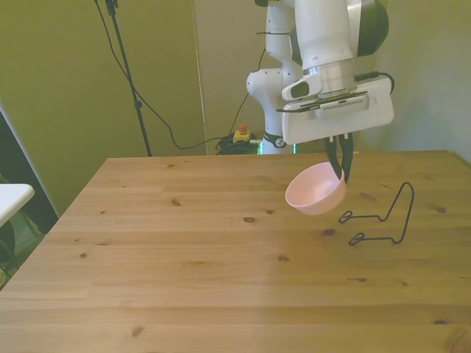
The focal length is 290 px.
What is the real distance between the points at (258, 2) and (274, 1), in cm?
4.5
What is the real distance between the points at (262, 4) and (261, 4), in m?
0.002
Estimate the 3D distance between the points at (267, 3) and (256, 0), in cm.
3.3
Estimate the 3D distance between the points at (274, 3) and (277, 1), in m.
0.010
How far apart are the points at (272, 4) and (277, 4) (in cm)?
1.5
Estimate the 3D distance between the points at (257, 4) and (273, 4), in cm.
4.5
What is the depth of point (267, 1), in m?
0.840
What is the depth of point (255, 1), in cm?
85.8
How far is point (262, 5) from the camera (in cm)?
86.2
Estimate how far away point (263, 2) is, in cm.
84.6
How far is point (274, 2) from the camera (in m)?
0.847
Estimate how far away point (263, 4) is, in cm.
85.3
